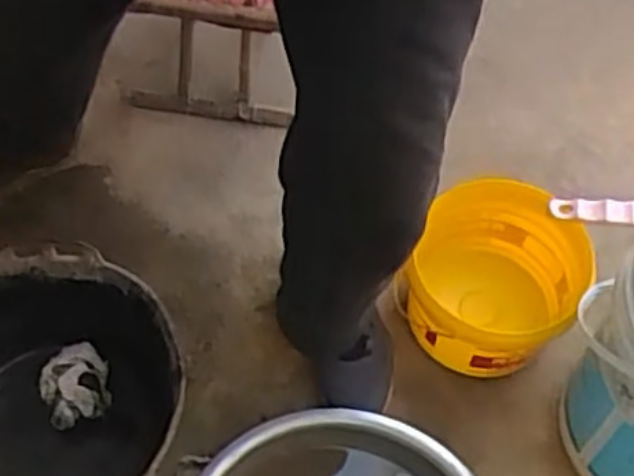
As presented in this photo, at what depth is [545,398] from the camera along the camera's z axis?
125.6cm

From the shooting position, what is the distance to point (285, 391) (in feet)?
4.159

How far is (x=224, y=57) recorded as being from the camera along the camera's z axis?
144.1cm

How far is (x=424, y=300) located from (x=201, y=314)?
0.332 metres

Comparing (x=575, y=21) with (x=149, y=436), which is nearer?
(x=149, y=436)

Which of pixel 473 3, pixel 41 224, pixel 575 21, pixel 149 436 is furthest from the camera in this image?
pixel 575 21

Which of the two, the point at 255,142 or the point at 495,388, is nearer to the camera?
the point at 495,388

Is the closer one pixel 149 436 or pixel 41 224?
pixel 149 436

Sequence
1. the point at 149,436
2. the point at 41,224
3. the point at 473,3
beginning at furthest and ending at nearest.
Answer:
the point at 41,224 → the point at 149,436 → the point at 473,3

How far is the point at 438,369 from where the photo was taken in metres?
1.247

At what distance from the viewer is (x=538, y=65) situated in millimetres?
1603

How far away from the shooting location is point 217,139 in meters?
1.454

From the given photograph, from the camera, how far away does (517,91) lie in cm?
157.6

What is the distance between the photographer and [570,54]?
5.283 feet

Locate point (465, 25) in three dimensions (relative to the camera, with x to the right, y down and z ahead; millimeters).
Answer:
(117, -171, 734)

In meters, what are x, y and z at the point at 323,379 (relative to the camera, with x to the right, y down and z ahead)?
(0.006, 0.184, 1.143)

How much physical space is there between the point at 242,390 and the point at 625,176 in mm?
706

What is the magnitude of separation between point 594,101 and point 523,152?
16.4 cm

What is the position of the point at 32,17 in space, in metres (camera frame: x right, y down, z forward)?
(-0.274, -0.212, 0.826)

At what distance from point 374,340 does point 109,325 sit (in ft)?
1.230

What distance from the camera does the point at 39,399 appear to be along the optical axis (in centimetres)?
117.6

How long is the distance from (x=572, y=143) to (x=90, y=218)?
0.802m

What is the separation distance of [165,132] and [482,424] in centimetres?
68.4
